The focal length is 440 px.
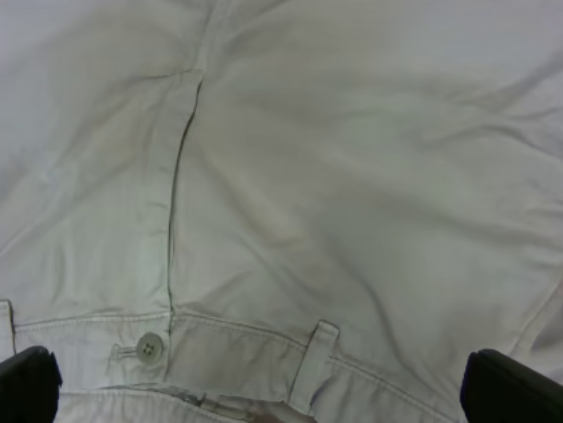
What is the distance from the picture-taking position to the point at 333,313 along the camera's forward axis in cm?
27.0

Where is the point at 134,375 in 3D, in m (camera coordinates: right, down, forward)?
(-0.089, 0.099, 0.259)

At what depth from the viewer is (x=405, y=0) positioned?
0.299 m

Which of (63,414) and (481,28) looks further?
(481,28)

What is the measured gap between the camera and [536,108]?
11.56 inches

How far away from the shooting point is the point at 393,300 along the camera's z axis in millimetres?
273

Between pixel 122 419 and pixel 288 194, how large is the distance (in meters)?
0.170

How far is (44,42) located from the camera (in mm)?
283

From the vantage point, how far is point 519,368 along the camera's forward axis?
82mm

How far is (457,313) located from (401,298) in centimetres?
3.6

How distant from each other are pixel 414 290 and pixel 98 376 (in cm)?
20.1

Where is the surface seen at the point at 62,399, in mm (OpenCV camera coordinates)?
(-132, 114, 255)

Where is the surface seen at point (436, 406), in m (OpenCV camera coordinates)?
(0.093, 0.118, 0.266)

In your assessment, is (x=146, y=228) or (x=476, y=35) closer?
(x=146, y=228)

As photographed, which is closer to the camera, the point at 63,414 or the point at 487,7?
the point at 63,414

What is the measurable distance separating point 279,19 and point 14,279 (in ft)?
0.790

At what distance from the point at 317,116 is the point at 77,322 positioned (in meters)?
0.200

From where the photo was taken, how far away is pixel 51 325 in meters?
0.260

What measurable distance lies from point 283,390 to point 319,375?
2.4 centimetres

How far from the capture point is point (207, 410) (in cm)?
25.9

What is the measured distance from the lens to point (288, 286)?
271 mm
